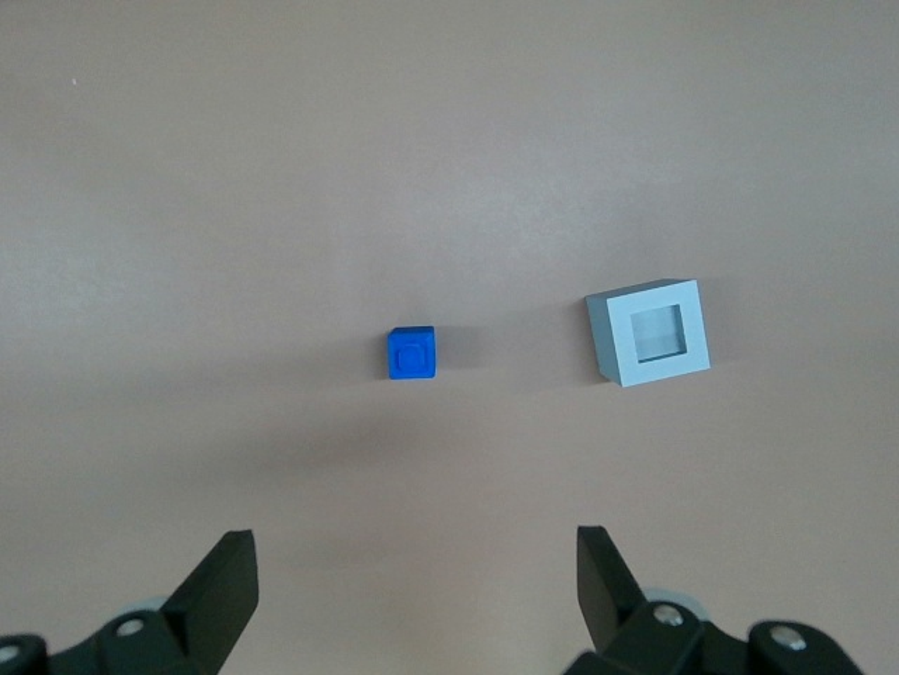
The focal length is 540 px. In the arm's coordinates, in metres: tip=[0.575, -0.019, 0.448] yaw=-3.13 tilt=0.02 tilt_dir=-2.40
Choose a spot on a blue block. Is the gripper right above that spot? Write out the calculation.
Blue block: at (410, 343)
Spot straight below the gripper: (444, 338)
Error right in the picture: about -0.032 m
Error up in the picture: about 0.004 m
Picture right, in the arm's axes = (cos(yaw), sin(yaw)) = (cos(-3.13), sin(-3.13)) = (-1.000, -0.012)
Picture up, in the arm's axes = (-sin(yaw), cos(yaw)) = (0.012, -1.000)
Move = error right * picture right + error up * picture up = -0.032 * (-1.000, -0.012) + 0.004 * (0.012, -1.000) = (0.032, -0.004) m
Goal = tip + move = (0.575, -0.019) + (0.032, -0.004) = (0.607, -0.023) m
Length of the move = sqrt(0.032^2 + (-0.004)^2) = 0.032 m
Lined up (within 0.02 m)? 0.032 >= 0.02, so no
